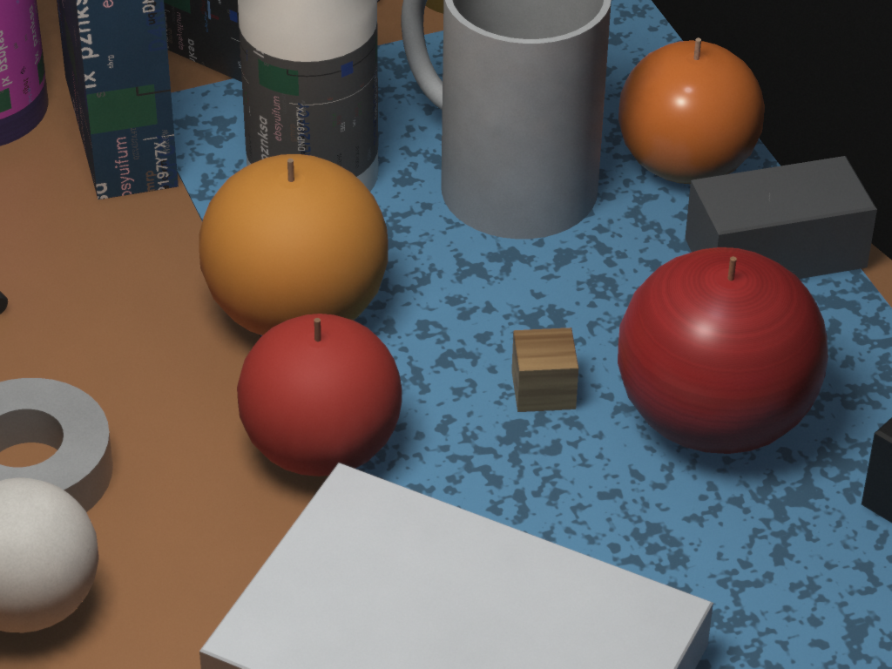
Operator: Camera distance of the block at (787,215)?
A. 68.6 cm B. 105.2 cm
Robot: B. 105.2 cm
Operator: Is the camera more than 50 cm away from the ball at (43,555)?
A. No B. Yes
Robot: B. Yes
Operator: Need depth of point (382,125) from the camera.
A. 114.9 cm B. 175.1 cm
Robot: A. 114.9 cm
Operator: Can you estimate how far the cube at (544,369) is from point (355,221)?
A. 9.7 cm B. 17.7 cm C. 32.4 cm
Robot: A. 9.7 cm
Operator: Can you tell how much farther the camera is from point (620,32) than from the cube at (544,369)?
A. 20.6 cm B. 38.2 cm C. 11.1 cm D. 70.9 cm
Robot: A. 20.6 cm
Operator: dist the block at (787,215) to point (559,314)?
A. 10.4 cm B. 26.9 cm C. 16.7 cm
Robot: A. 10.4 cm
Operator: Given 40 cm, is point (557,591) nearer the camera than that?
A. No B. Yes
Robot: A. No
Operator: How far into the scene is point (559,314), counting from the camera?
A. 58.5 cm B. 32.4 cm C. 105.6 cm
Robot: C. 105.6 cm
